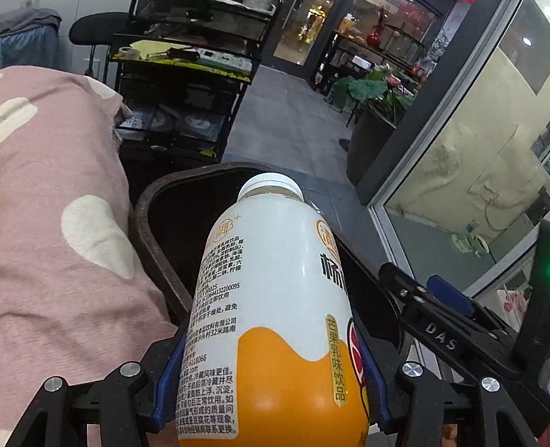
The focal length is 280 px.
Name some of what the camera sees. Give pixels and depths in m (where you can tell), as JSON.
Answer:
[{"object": "bin", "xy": [162, 229], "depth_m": 0.298}, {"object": "black cart", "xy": [185, 63], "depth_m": 0.501}, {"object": "glass door", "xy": [309, 13]}, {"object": "bottle", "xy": [273, 330], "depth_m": 0.077}]

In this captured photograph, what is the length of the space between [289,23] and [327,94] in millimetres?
1244

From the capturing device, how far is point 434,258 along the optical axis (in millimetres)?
1468

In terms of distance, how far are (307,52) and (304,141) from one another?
2.362 meters

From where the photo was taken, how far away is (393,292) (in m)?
0.190

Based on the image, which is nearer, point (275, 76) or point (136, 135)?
point (136, 135)

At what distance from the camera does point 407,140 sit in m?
1.362

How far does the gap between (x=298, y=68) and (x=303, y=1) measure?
1.107m

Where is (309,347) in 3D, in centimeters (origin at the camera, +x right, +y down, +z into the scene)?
(1.0, 3.5, 7.5)

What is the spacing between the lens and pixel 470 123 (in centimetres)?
120.7

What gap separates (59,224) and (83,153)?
0.087 meters

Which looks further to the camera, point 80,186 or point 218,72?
point 218,72

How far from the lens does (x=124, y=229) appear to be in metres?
0.212

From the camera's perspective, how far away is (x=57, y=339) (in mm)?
89

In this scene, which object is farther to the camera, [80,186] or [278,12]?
[278,12]

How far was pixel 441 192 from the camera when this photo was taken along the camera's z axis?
1577 millimetres

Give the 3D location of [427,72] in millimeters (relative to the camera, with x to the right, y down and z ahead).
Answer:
(2280, -2316, 3386)

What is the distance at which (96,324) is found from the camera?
104mm
